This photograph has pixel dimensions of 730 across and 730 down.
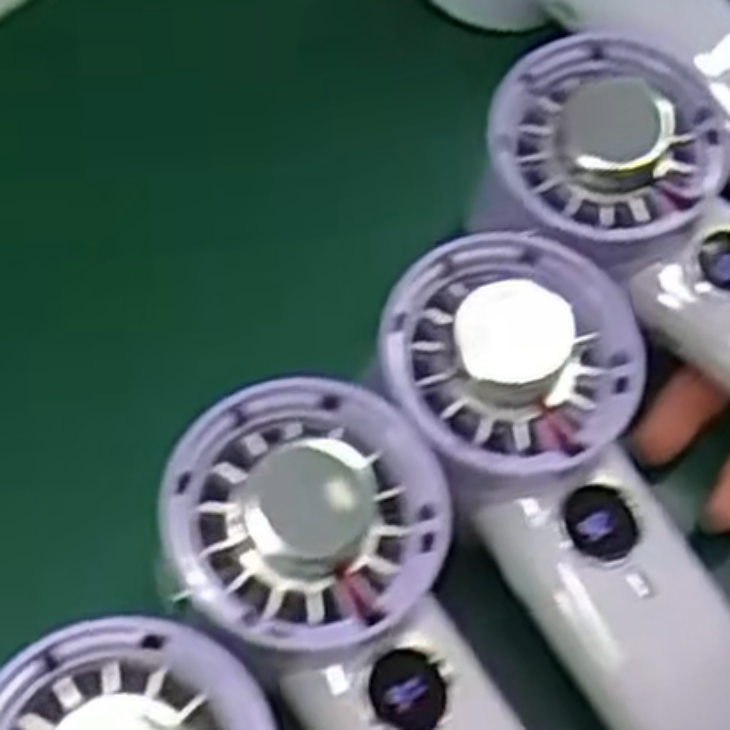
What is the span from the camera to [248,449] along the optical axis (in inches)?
12.24

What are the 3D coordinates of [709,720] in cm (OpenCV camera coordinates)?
(8.2, 8.4, 31.7)

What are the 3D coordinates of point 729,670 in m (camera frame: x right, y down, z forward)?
(0.087, 0.073, 0.321)

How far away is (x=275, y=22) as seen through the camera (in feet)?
1.857

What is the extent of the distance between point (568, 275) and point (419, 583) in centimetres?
9.1

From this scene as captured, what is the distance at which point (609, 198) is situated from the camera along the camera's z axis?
0.366m

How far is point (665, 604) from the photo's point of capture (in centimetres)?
32.2

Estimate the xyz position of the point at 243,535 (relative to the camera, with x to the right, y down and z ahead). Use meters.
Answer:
(-0.027, 0.038, 0.299)

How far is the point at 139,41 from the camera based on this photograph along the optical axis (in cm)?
52.7

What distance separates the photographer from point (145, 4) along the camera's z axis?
1.700 feet

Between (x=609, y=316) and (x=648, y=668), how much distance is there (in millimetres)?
86

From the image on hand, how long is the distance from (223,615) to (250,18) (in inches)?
12.71

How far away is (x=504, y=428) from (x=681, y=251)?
78mm

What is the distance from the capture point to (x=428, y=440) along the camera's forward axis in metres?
0.313

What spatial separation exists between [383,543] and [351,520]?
0.012m

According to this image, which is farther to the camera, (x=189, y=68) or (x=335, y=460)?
(x=189, y=68)

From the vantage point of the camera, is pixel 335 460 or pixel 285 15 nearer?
pixel 335 460

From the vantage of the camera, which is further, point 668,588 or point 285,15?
point 285,15

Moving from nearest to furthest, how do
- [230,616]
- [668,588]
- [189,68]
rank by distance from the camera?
[230,616], [668,588], [189,68]

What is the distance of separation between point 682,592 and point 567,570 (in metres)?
0.028

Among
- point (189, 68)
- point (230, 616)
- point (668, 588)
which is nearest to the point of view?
point (230, 616)

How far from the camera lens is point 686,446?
0.381 m

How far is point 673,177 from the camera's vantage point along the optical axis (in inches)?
14.49
